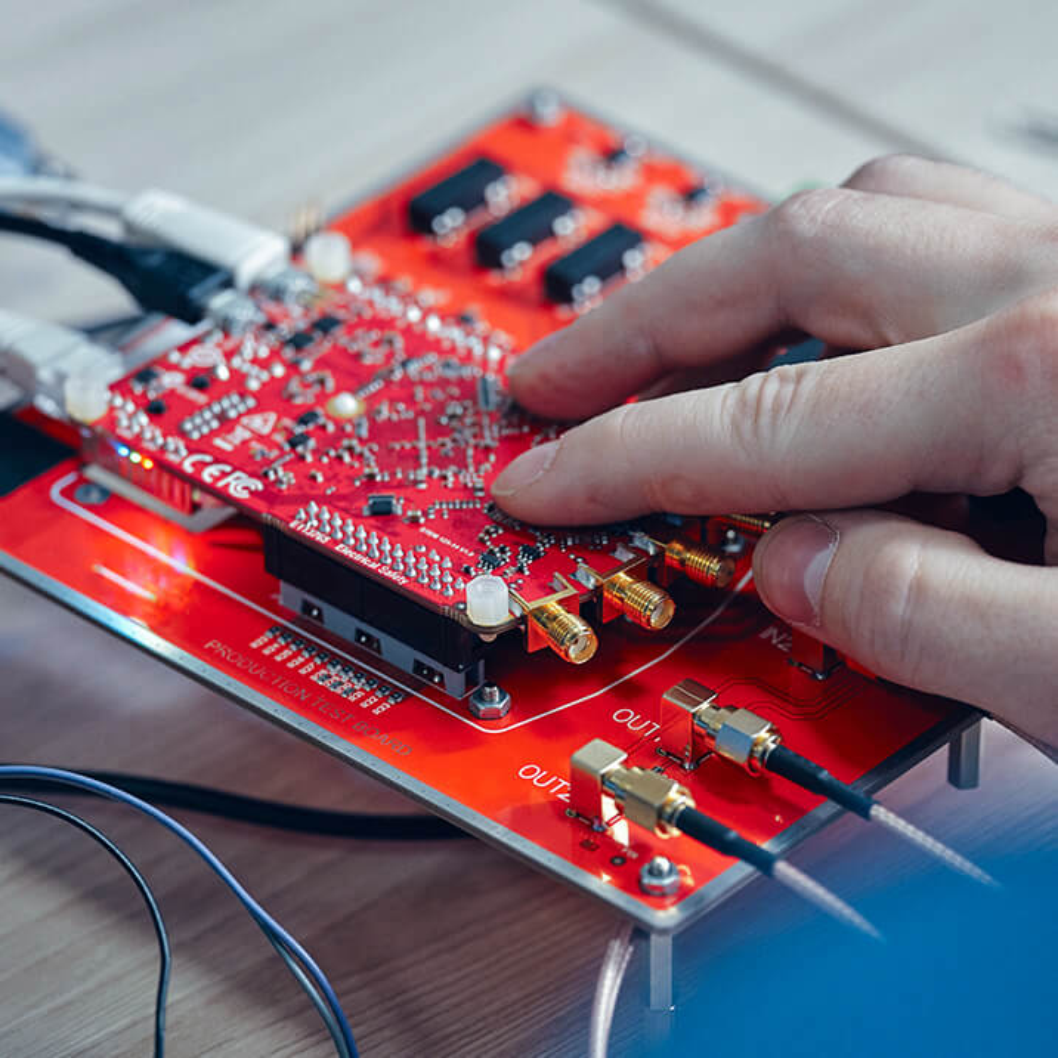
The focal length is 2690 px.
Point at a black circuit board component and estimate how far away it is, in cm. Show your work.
Pixel: (520, 231)
Edges: (478, 262), (568, 198)
Apparent size = √((568 - 478)² + (262 - 198)²) = 110 px
Physical size ≈ 2.2 cm
Depth = focal length × physical size / apparent size = 2690 × 2.2 / 110 = 53.8 cm
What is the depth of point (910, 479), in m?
0.417
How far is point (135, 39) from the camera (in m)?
0.638
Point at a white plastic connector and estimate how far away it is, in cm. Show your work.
Pixel: (207, 235)
Edges: (124, 204), (285, 265)
Apparent size = √((285 - 124)² + (265 - 204)²) = 172 px
Physical size ≈ 3.3 cm
Depth = focal length × physical size / apparent size = 2690 × 3.3 / 172 = 51.6 cm
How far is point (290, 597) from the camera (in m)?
0.452
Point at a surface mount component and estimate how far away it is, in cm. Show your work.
Pixel: (454, 198)
Edges: (413, 226), (498, 166)
Apparent size = √((498 - 413)² + (226 - 166)²) = 104 px
Physical size ≈ 2.1 cm
Depth = focal length × physical size / apparent size = 2690 × 2.1 / 104 = 54.3 cm
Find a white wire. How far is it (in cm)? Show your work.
Pixel: (930, 844)
Edges: (871, 807), (996, 885)
Apparent size = √((996 - 871)² + (885 - 807)²) = 147 px
Physical size ≈ 2.2 cm
Depth = focal length × physical size / apparent size = 2690 × 2.2 / 147 = 40.3 cm
